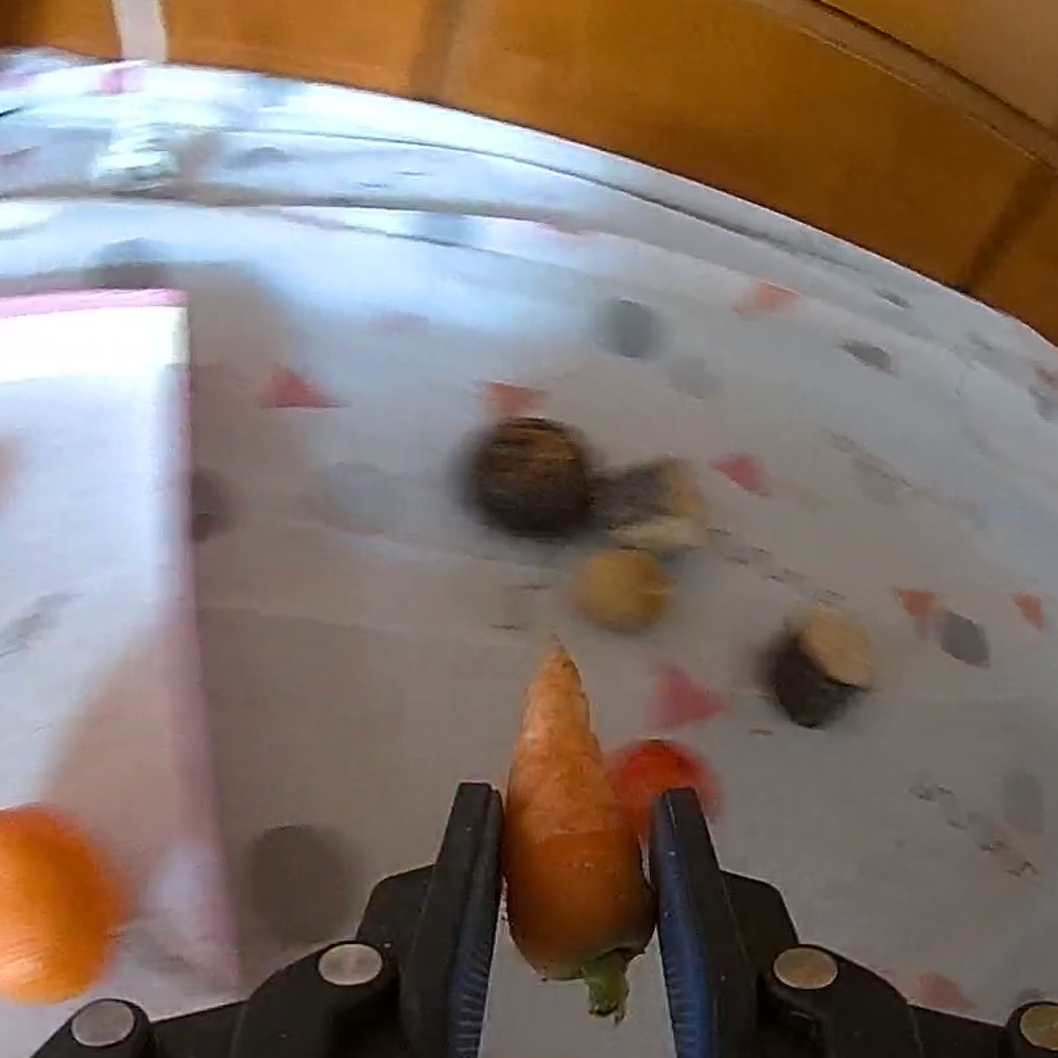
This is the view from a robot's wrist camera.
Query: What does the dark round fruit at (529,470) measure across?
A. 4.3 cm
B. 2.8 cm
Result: A
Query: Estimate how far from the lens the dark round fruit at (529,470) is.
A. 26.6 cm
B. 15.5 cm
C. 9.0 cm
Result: A
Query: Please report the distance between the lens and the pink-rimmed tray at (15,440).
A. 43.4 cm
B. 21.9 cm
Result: B
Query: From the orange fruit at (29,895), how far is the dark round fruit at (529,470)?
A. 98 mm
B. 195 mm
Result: B
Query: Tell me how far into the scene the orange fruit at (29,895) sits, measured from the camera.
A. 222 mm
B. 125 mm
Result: B
